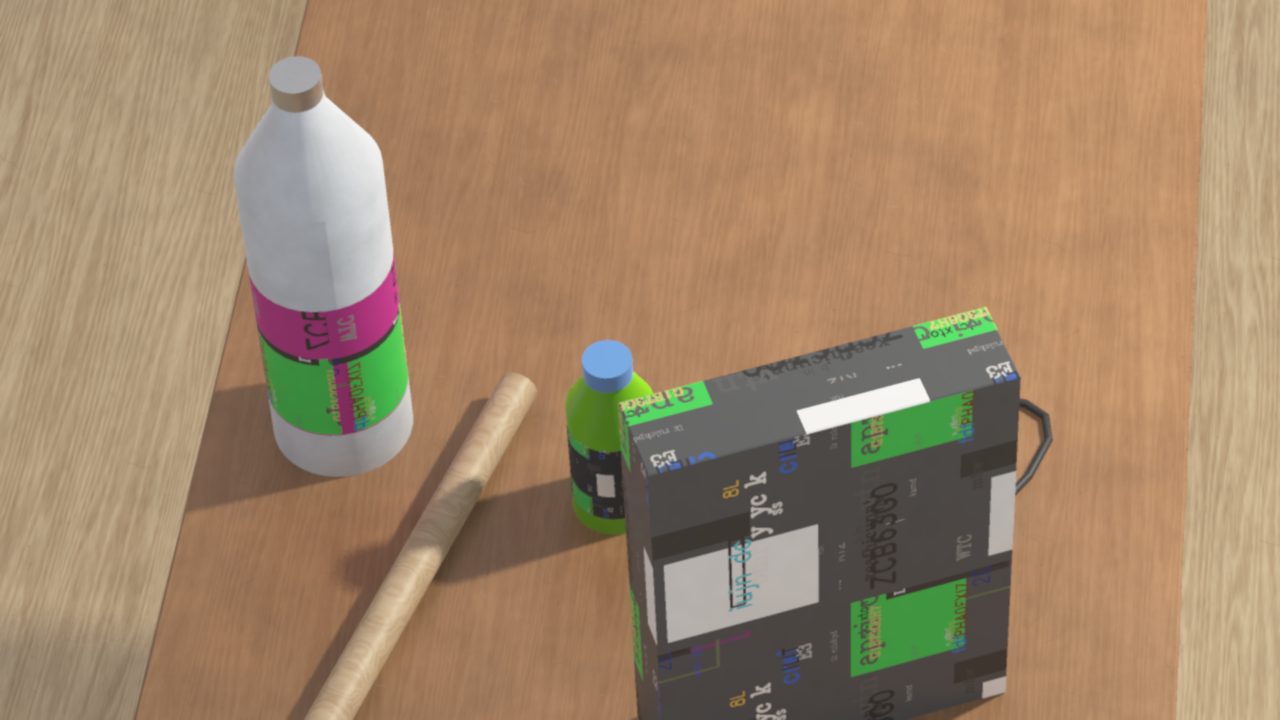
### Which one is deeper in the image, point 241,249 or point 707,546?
Point 241,249 is more distant.

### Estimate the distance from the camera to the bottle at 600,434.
It's 252 centimetres away.

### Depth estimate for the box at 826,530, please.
Roughly 233 centimetres.

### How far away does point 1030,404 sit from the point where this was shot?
Close to 264 centimetres.

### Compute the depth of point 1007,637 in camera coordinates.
246 centimetres.

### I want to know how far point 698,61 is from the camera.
Estimated at 286 centimetres.

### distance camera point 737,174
Roughly 279 centimetres from the viewpoint.

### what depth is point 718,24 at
Point 718,24 sits about 288 centimetres away.

